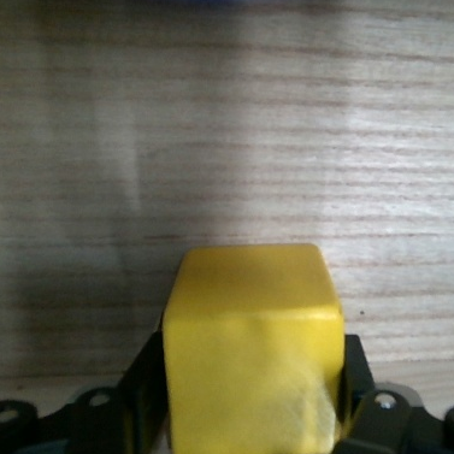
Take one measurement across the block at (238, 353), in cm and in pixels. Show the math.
Physical size: about 4.9 cm
Edge pixels: (164, 358), (343, 346)
Apparent size = sqrt((343 - 164)^2 + (358 - 346)^2) = 179 px
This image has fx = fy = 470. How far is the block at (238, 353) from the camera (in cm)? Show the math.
Depth = focal length * physical size / apparent size = 470 * 4.9 / 179 = 12.9 cm
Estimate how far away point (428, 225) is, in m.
0.174
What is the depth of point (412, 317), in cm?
18.4
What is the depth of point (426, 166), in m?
0.169
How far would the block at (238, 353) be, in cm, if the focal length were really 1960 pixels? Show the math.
Depth = focal length * physical size / apparent size = 1960 * 4.9 / 179 = 53.7 cm
